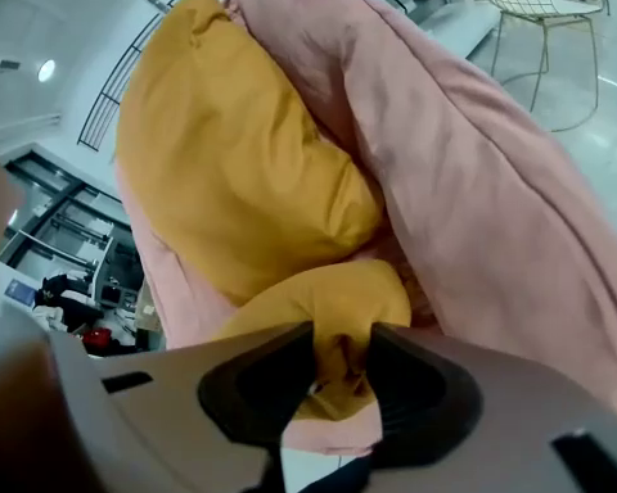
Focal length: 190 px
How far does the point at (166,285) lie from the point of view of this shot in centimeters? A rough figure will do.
38 cm
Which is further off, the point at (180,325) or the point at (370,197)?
the point at (180,325)
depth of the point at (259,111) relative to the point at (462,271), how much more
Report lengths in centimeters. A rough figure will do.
10 cm
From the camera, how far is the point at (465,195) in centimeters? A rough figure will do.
9 cm
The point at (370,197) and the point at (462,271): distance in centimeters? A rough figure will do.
17 cm
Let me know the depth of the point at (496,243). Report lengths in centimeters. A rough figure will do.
7 cm
